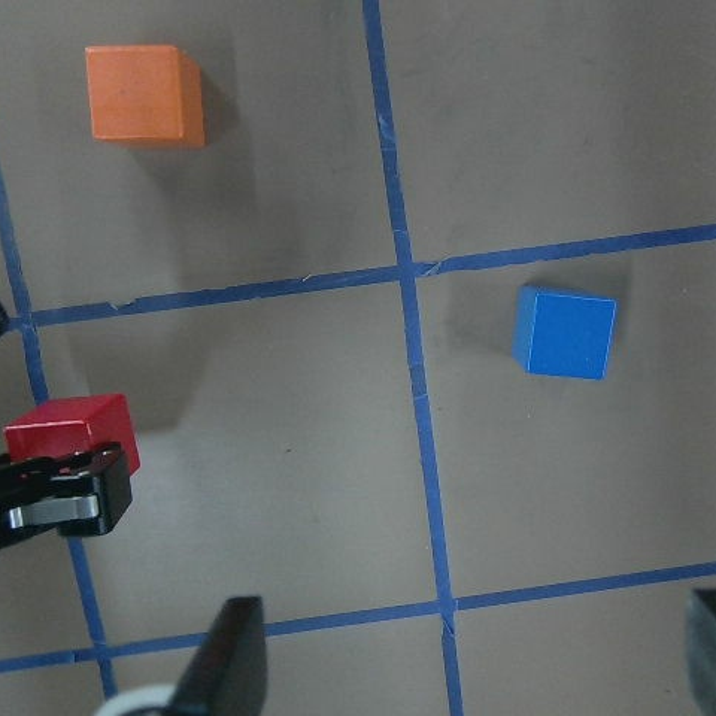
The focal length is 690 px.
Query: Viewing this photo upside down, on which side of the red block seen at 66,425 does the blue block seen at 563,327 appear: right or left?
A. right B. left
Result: B.
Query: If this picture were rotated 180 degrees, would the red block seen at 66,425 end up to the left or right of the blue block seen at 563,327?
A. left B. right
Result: B.
